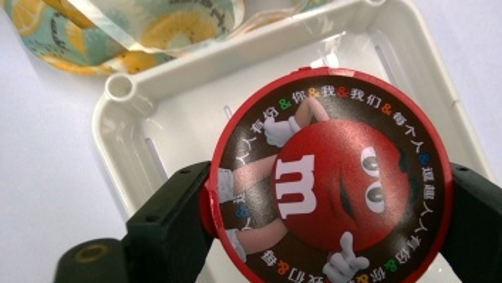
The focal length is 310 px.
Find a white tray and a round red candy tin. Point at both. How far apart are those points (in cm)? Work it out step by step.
White tray: pixel (162, 108), depth ≈ 20.8 cm
Round red candy tin: pixel (330, 184), depth ≈ 8.2 cm
Difference across the image ≈ 10.6 cm
Depth difference = 20.8 - 8.2 = 12.6 cm
Distance = √(difference across the image² + depth difference²) = √(10.6² + 12.6²) = 16.5 cm
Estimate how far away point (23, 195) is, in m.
0.20
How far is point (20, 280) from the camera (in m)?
0.19
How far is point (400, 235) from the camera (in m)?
0.08
